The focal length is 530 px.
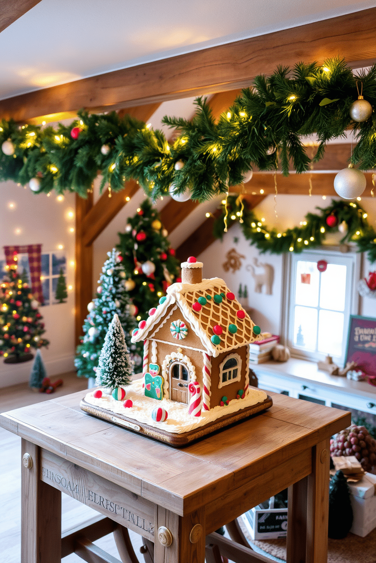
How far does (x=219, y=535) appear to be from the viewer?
2369 mm

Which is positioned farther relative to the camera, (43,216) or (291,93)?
(43,216)

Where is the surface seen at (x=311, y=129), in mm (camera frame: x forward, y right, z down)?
(2131, 495, -608)

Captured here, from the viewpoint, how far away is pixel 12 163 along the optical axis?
13.8 ft

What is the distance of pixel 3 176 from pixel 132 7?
2.34 m

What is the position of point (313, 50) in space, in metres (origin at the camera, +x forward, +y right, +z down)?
(2.34, 0.55, -1.02)

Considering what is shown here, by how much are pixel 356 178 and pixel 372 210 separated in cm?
314

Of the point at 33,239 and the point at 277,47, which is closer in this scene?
the point at 277,47

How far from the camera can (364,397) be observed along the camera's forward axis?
4496mm

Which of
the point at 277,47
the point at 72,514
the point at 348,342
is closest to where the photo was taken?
the point at 277,47

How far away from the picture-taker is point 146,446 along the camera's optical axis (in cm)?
172

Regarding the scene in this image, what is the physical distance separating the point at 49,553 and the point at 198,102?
200 centimetres

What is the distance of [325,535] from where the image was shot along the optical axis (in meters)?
2.01

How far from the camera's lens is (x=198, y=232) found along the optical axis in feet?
21.1

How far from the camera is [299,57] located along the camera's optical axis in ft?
7.84

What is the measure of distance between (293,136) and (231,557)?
1824 millimetres

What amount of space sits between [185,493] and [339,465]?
5.64 ft

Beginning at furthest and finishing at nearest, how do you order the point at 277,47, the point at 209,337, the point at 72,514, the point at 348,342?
the point at 348,342, the point at 72,514, the point at 277,47, the point at 209,337

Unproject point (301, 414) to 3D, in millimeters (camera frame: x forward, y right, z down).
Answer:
(2018, 430, 506)

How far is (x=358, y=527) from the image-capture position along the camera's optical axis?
272 cm

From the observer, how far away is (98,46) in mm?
2830

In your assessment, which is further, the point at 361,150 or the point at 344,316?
the point at 344,316

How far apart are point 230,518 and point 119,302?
3.20 m
